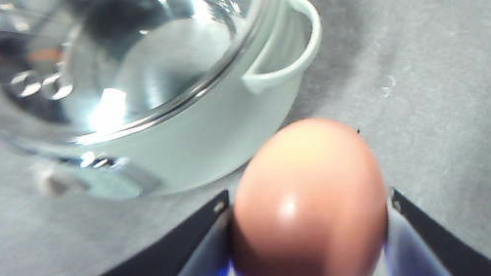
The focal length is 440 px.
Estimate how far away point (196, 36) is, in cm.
43.6
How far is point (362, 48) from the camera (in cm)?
42.5
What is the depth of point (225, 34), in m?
0.43
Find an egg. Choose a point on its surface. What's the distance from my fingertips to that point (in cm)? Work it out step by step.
Where the fingertips would meet: pixel (307, 201), depth: about 13.4 cm
Egg: pixel (310, 224), depth: about 10.3 cm
Forward = object depth - fingertip depth = 10.3 - 13.4 = -3.1 cm
Right of the fingertips: about 0.1 cm
Down from the fingertips: about 0.0 cm
Straight-line distance = sqrt(forward^2 + right^2 + down^2) = sqrt((-3.1)^2 + 0.1^2 + 0.0^2) = 3.1 cm
